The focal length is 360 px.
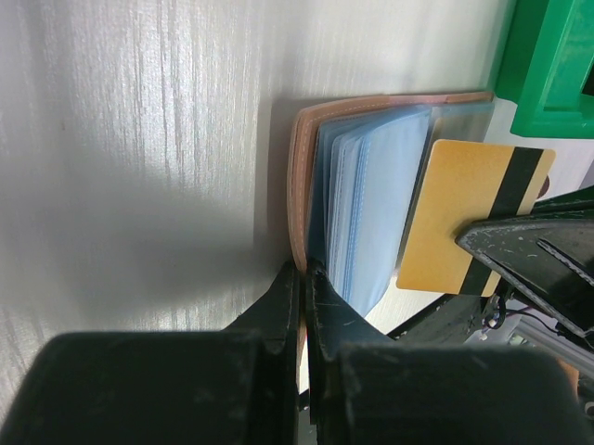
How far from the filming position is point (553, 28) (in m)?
0.166

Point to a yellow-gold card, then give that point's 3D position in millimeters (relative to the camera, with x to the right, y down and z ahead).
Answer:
(469, 218), at (83, -2, 179)

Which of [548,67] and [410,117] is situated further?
[548,67]

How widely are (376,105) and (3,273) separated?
0.407 ft

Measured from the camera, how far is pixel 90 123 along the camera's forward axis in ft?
0.259

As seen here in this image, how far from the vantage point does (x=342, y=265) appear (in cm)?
13.6

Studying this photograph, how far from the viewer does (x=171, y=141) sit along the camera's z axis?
0.306 ft

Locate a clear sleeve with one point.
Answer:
[459, 119]

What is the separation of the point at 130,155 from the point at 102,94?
0.015 metres

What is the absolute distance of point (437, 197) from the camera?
172mm

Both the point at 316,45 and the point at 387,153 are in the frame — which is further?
the point at 387,153

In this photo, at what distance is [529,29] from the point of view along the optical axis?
185mm

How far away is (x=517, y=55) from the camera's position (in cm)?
19.4

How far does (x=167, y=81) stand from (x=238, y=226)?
52 millimetres

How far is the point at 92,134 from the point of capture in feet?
0.263

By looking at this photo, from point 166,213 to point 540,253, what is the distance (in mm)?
173

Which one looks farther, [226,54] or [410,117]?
[410,117]

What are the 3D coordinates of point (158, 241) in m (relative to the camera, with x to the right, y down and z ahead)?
(-0.041, 0.005, 0.103)

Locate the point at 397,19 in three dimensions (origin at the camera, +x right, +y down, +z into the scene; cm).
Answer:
(3.5, -7.5, 13.2)
